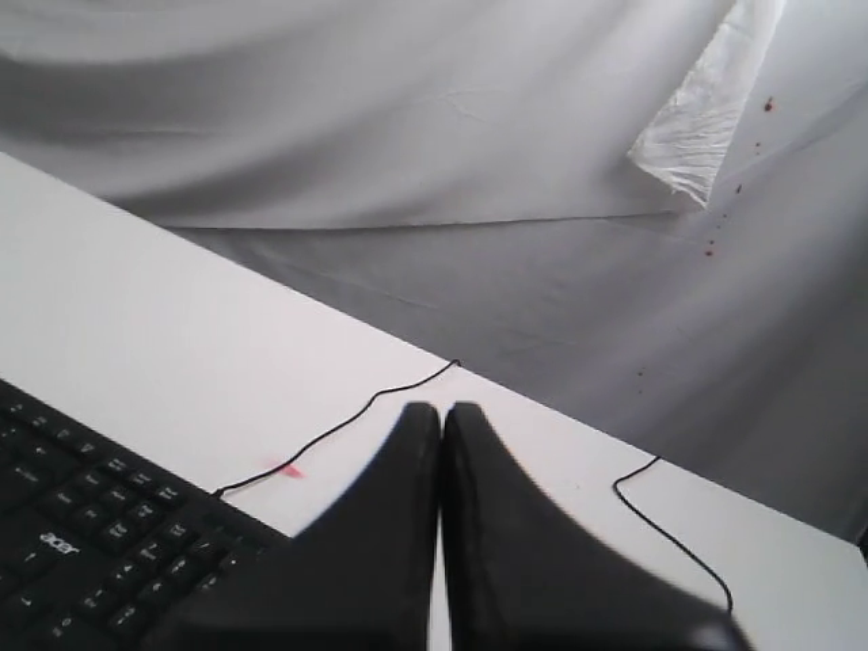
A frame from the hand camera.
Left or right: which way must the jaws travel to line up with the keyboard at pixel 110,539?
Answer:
Hmm, left.
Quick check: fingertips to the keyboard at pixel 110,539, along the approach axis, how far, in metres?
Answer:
Around 0.192 metres to go.
